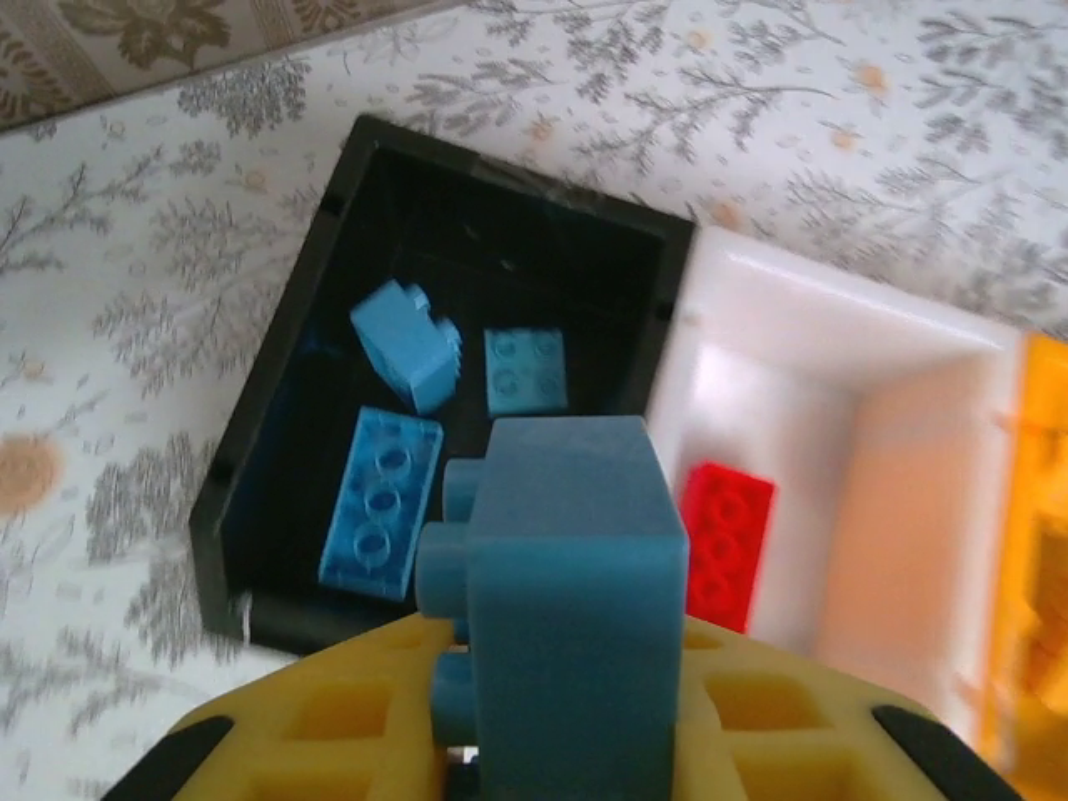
**Imagine showing someone this image flipped left-to-right; which object would they see farther left, the blue lego at [561, 574] or the small blue plastic brick at [372, 538]?**
the blue lego

**Seen from the camera, which direction should I sweep my arm to get from the small blue plastic brick at [372, 538] over to the blue lego at [561, 574]: right or left?**
right

